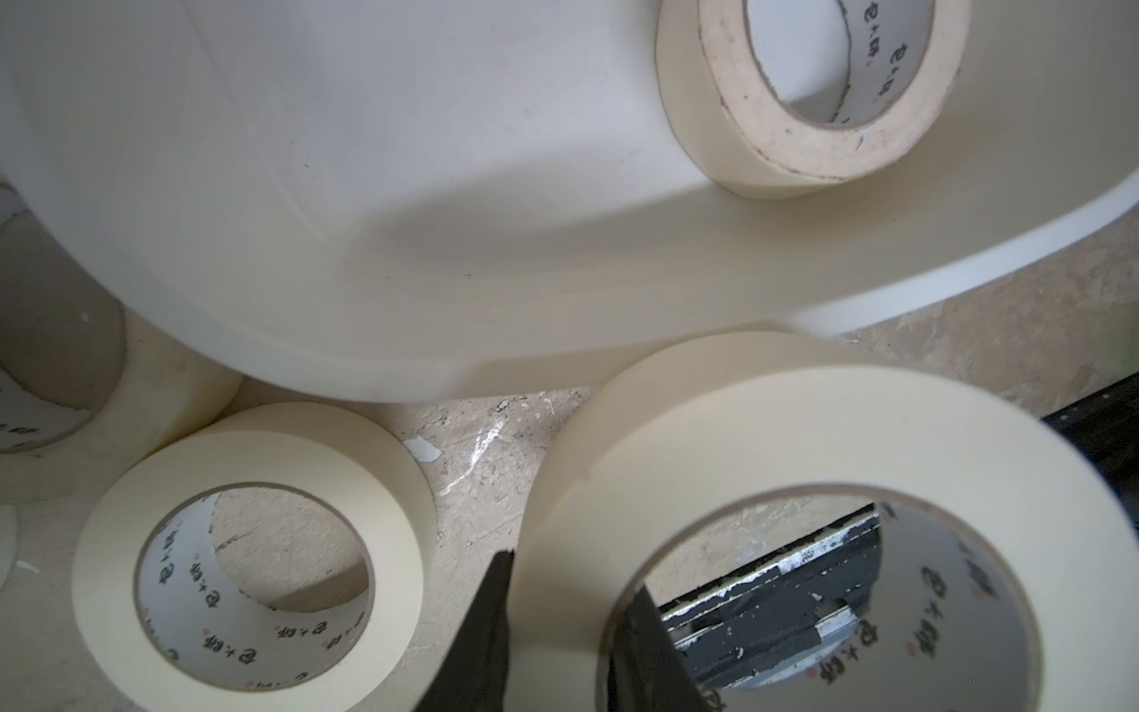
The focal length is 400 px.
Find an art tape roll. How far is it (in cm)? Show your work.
Location: (785, 122)
Edge pixels: (662, 99), (945, 99)
Size in pixels = 945 - 662 = 283 px
Actual size ~ 10.9 cm
Distance = focal length * actual size / size in pixels = 400 * 10.9 / 283 = 15.4 cm
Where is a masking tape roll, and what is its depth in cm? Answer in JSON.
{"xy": [199, 648], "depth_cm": 15.5}
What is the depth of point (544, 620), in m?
0.069
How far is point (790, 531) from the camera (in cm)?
22.5
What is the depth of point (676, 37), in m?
0.146
